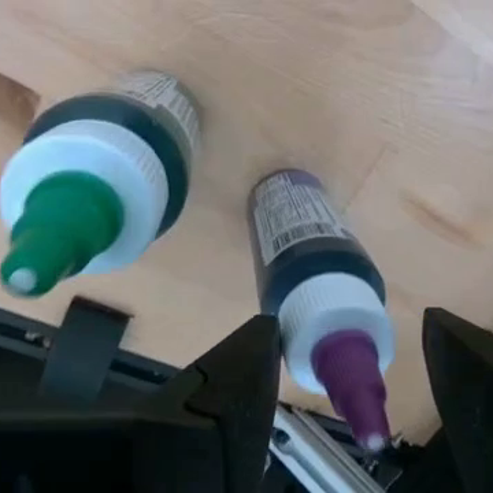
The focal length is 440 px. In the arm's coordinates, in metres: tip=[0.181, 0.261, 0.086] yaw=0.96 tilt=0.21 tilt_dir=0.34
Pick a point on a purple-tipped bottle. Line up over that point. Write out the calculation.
Purple-tipped bottle: at (308, 260)
Going straight down, the gripper lands at: (352, 325)
Error right in the picture ≈ -0.010 m
Error up in the picture ≈ 0.016 m
Picture right, in the arm's axes = (cos(yaw), sin(yaw)) = (cos(0.96), sin(0.96)) = (0.574, 0.819)
Picture up, in the arm's axes = (-sin(yaw), cos(yaw)) = (-0.819, 0.574)
Move = error right × picture right + error up × picture up = -0.010 × (0.574, 0.819) + 0.016 × (-0.819, 0.574) = (-0.019, 0.001) m
Target = tip + move = (0.181, 0.261) + (-0.019, 0.001) = (0.162, 0.262) m
Distance to move = √((-0.019)² + 0.001²) = 0.019 m
Already lined up (within 0.02 m)? 0.019 < 0.02, so yes
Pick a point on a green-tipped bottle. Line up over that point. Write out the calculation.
Green-tipped bottle: at (89, 178)
Going straight down, the gripper lands at: (352, 325)
Error right in the picture ≈ -0.051 m
Error up in the picture ≈ 0.043 m
Picture right, in the arm's axes = (cos(yaw), sin(yaw)) = (cos(0.96), sin(0.96)) = (0.574, 0.819)
Picture up, in the arm's axes = (-sin(yaw), cos(yaw)) = (-0.819, 0.574)
Move = error right × picture right + error up × picture up = -0.051 × (0.574, 0.819) + 0.043 × (-0.819, 0.574) = (-0.064, -0.017) m
Target = tip + move = (0.181, 0.261) + (-0.064, -0.017) = (0.117, 0.244) m
Distance to move = √((-0.064)² + (-0.017)²) = 0.066 m
Already lined up (within 0.02 m)? 0.066 ≥ 0.02, so no
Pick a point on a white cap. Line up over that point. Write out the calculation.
White cap: at (336, 322)
Going straight down, the gripper lands at: (352, 325)
Error right in the picture ≈ -0.007 m
Error up in the picture ≈ 0.011 m
Picture right, in the arm's axes = (cos(yaw), sin(yaw)) = (cos(0.96), sin(0.96)) = (0.574, 0.819)
Picture up, in the arm's axes = (-sin(yaw), cos(yaw)) = (-0.819, 0.574)
Move = error right × picture right + error up × picture up = -0.007 × (0.574, 0.819) + 0.011 × (-0.819, 0.574) = (-0.013, 0.001) m
Target = tip + move = (0.181, 0.261) + (-0.013, 0.001) = (0.168, 0.262) m
Distance to move = √((-0.013)² + 0.001²) = 0.013 m
Already lined up (within 0.02 m)? 0.013 < 0.02, so yes
